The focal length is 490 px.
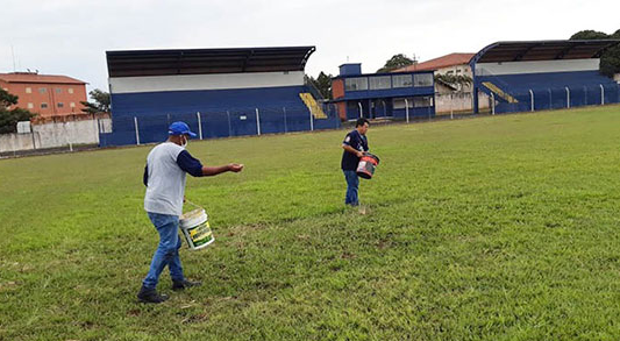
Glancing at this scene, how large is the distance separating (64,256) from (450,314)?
5.20 m

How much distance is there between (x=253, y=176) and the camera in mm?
13443

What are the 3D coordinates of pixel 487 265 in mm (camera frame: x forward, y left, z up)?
(4936, -1810, -970)

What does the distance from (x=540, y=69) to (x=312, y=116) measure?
31.4 m

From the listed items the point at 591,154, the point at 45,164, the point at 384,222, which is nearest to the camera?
the point at 384,222

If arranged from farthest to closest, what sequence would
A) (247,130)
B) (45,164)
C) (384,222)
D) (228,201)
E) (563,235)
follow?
(247,130), (45,164), (228,201), (384,222), (563,235)

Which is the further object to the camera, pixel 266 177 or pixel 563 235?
pixel 266 177

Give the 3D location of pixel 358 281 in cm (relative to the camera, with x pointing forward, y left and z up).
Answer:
(488, -49, -111)

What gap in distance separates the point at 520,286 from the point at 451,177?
20.9ft

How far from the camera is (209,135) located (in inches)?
1535

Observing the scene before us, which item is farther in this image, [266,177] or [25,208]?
[266,177]

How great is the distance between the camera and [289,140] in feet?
101

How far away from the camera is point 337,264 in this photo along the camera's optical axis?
543 centimetres

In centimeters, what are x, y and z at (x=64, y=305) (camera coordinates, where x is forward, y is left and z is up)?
(487, 244, -134)

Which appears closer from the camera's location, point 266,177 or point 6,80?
point 266,177

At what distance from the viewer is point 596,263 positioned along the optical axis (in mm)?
4743

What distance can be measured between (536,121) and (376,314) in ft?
95.5

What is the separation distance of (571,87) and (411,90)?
1752 cm

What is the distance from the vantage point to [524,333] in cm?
349

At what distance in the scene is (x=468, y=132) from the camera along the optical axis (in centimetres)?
2500

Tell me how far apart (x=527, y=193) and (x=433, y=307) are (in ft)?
16.3

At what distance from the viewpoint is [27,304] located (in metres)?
4.92

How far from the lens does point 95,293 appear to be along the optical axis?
202 inches
